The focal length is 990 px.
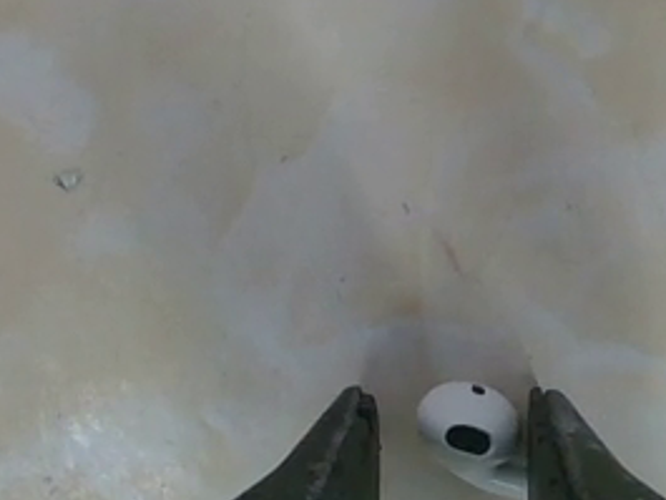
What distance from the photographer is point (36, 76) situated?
0.152 m

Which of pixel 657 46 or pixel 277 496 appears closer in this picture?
pixel 277 496

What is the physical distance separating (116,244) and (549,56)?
0.232 ft

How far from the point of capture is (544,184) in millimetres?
144

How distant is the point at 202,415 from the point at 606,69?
8.1cm

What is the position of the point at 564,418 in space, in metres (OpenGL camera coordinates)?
(0.031, -0.023, -0.130)

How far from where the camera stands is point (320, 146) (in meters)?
0.148

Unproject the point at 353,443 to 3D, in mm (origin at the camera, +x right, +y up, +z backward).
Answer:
(3, -24, -122)

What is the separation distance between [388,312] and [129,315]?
0.040 m

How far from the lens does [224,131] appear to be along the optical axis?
15.0 cm

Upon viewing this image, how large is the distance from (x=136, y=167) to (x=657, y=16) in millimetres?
80

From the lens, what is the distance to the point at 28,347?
15.9 cm

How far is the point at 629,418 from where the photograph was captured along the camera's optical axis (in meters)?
0.147

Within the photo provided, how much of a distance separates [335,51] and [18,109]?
0.158ft

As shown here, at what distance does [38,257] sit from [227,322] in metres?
0.030

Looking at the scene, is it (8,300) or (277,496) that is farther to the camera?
(8,300)

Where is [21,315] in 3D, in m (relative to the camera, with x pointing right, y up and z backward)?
(-0.048, -0.010, -0.158)

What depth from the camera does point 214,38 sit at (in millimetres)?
148

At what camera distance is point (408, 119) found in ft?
0.478

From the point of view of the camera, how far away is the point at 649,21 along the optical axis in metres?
0.139
